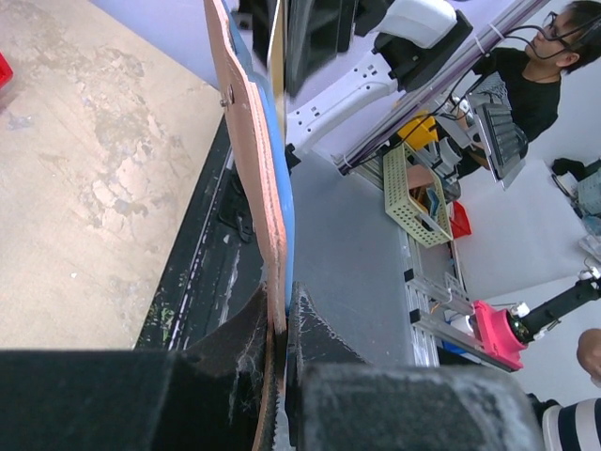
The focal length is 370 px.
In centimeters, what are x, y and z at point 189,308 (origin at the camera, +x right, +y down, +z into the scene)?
(-16.2, 11.1, 50.8)

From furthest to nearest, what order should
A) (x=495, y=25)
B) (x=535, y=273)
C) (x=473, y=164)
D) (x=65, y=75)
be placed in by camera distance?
(x=535, y=273), (x=473, y=164), (x=495, y=25), (x=65, y=75)

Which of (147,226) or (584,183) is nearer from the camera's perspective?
(147,226)

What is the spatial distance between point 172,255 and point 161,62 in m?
0.436

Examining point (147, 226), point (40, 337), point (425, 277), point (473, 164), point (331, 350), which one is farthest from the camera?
point (473, 164)

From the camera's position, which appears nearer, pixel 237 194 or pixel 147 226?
pixel 147 226

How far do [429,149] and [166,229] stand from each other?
1.206 metres

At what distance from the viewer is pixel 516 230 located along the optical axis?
2974mm

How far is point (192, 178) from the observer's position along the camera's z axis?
0.636 metres

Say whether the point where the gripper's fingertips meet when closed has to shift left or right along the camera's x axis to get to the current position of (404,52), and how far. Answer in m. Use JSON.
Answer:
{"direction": "right", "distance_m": 0.151}

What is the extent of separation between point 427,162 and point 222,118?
0.970 metres

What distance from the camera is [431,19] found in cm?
44.0

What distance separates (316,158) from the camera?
927 millimetres

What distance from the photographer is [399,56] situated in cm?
52.7

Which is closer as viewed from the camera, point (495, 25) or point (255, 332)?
point (255, 332)

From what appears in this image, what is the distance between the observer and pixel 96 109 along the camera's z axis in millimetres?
575

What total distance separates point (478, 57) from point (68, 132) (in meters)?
0.755

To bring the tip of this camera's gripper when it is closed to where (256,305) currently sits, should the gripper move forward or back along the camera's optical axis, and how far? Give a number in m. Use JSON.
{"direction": "back", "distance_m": 0.034}

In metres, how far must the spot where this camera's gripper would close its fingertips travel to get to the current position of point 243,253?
0.476

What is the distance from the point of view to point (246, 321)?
99 mm

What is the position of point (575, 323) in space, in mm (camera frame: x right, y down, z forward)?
(1606, 564, 2147)

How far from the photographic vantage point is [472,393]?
0.032 meters

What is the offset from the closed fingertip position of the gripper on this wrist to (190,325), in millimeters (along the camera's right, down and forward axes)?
(-148, 107, 347)

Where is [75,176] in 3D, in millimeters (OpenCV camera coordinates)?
(-316, -72, 498)

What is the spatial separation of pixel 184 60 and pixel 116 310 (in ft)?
1.951

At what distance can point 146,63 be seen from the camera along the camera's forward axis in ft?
2.320

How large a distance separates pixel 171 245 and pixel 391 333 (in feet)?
1.584
